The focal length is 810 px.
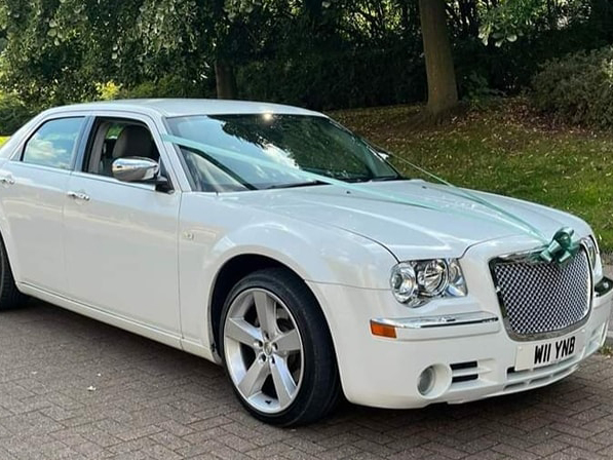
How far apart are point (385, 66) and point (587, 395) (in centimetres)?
1478

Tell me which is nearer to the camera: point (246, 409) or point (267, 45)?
point (246, 409)

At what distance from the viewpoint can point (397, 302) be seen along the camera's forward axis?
3.70 m

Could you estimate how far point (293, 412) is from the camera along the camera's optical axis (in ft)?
13.3

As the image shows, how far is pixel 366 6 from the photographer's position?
739 inches

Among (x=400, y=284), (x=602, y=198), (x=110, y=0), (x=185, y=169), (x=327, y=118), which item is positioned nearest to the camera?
(x=400, y=284)

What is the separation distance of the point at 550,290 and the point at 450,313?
0.66 metres

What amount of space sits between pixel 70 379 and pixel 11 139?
2545 mm

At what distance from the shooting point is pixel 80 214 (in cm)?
534

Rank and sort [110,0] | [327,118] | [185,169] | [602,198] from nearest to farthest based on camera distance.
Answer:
[185,169] < [327,118] < [602,198] < [110,0]

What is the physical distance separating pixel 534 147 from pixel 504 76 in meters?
5.28

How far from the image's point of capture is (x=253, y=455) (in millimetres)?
3858

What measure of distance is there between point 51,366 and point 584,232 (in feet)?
11.2

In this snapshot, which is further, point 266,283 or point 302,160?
point 302,160

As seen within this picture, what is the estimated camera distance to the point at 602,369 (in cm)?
525

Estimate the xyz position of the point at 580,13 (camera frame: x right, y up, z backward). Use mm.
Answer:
(5531, 4366, -16525)

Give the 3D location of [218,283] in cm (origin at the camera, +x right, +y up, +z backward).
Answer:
(-49, -30, -445)

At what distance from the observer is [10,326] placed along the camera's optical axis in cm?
620

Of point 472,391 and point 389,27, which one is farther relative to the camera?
point 389,27

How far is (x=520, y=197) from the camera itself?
10071mm

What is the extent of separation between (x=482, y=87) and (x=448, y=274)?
1174 centimetres

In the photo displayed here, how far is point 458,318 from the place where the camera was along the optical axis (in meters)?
3.74

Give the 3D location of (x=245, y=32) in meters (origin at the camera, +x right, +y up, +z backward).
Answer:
(-1.24, 4.04, -16.45)
